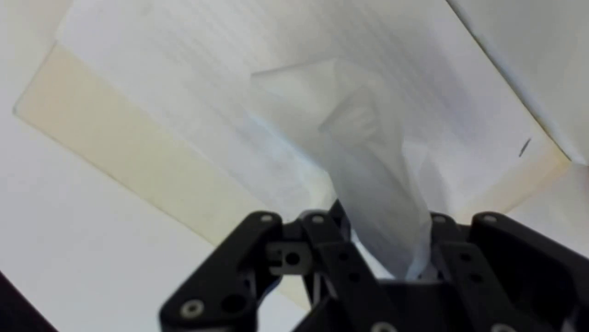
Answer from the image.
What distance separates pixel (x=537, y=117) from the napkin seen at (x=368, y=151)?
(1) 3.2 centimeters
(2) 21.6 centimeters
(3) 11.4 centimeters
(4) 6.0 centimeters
3
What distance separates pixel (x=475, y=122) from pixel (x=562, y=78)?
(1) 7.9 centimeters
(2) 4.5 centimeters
2
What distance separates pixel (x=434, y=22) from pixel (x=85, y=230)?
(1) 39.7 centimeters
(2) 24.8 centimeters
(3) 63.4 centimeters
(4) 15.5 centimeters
2
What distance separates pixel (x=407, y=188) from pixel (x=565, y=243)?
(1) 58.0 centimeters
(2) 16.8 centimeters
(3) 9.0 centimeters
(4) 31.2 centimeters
2
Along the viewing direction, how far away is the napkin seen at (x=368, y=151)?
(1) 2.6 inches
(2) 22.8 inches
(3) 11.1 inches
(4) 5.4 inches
4
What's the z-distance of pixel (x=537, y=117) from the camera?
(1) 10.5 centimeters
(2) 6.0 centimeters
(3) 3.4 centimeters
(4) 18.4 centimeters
4
